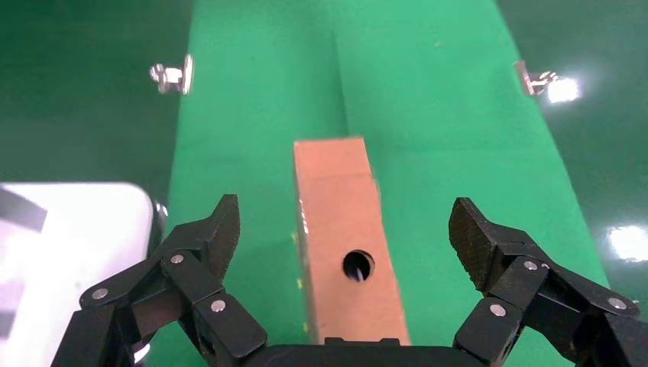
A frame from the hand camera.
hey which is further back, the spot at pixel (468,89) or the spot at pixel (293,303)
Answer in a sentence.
The spot at pixel (468,89) is the more distant one.
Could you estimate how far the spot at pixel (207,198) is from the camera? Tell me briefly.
20.1 inches.
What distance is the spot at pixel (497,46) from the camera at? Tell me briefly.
Around 23.6 inches.
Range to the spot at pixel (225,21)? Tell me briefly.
Somewhere near 25.7 inches.
